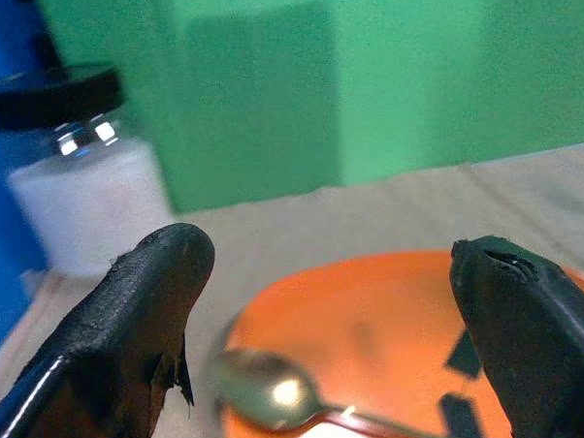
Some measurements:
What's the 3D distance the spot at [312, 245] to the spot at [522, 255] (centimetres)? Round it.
28
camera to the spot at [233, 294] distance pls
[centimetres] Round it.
31
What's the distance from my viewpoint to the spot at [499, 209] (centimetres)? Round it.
38
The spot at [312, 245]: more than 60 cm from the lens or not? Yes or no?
no
